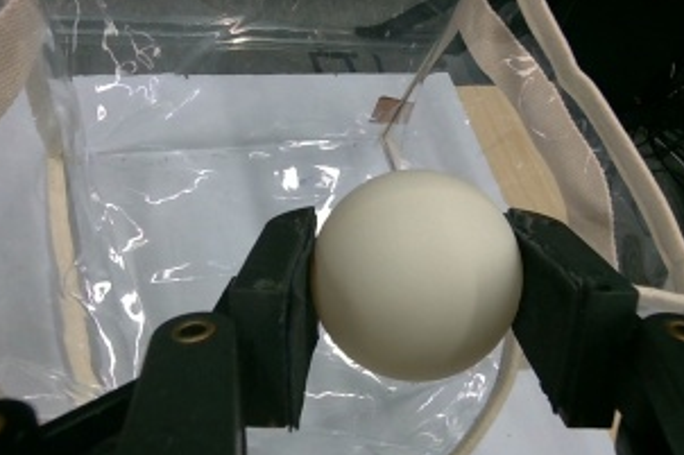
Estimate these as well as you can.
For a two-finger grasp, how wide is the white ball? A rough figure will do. About 0.04 m
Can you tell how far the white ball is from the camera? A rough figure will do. About 0.08 m
